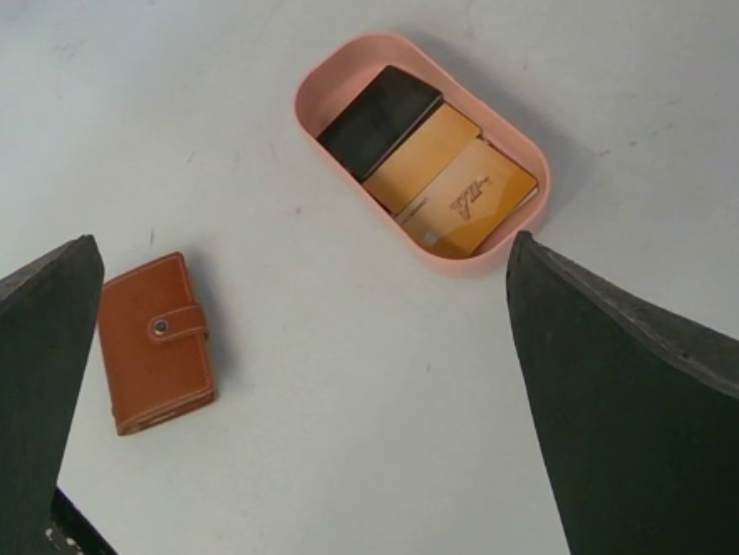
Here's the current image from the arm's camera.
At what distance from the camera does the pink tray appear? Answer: 0.54m
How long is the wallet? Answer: 0.11m
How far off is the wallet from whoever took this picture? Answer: 0.48m
